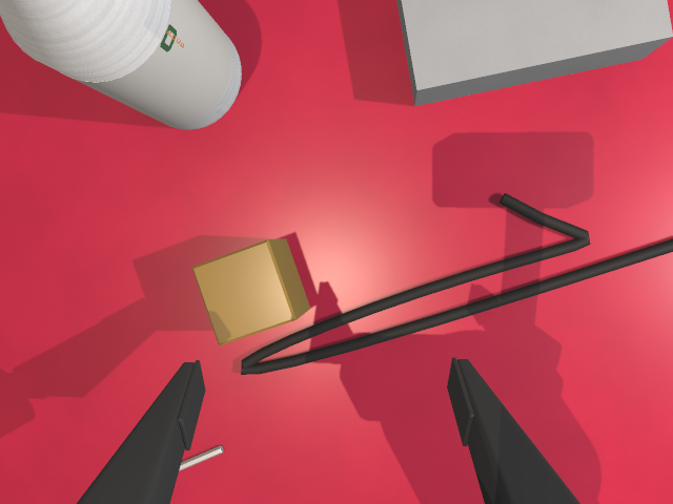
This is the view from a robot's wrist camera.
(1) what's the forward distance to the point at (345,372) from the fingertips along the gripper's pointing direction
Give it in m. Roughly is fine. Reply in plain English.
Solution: The forward offset of the point at (345,372) from the gripper's fingertips along the gripper's pointing direction is 0.08 metres.
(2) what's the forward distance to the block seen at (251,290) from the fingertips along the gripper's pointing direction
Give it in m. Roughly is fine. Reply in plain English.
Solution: The forward offset of the block seen at (251,290) from the gripper's fingertips along the gripper's pointing direction is 0.08 metres.
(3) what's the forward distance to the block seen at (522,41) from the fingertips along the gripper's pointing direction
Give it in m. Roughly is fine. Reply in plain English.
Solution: The forward offset of the block seen at (522,41) from the gripper's fingertips along the gripper's pointing direction is 0.13 metres.
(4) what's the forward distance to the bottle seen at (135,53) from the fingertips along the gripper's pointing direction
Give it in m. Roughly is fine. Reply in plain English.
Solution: The forward offset of the bottle seen at (135,53) from the gripper's fingertips along the gripper's pointing direction is 0.09 metres.
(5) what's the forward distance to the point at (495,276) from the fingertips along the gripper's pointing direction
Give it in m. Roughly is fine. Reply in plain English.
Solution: The forward offset of the point at (495,276) from the gripper's fingertips along the gripper's pointing direction is 0.10 metres.
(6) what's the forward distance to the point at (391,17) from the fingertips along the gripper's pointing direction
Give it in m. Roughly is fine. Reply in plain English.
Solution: The forward offset of the point at (391,17) from the gripper's fingertips along the gripper's pointing direction is 0.17 metres.
